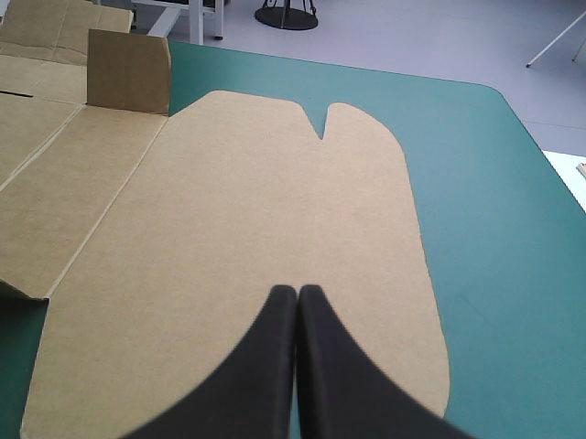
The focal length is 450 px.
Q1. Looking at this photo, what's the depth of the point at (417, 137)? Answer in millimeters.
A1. 575 millimeters

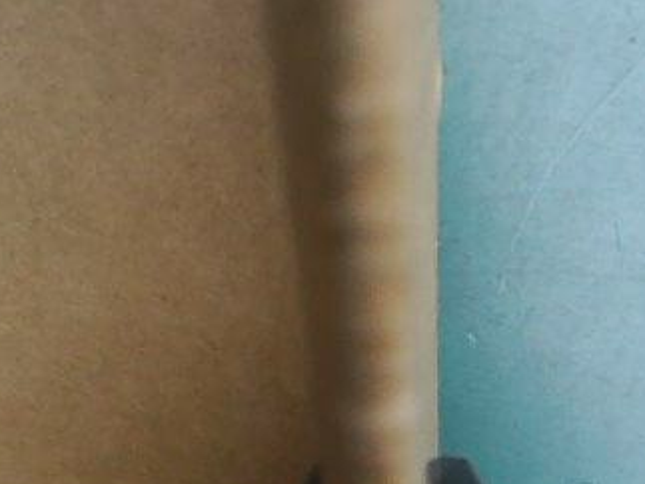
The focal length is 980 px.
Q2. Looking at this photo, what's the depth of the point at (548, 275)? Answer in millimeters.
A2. 268 millimeters

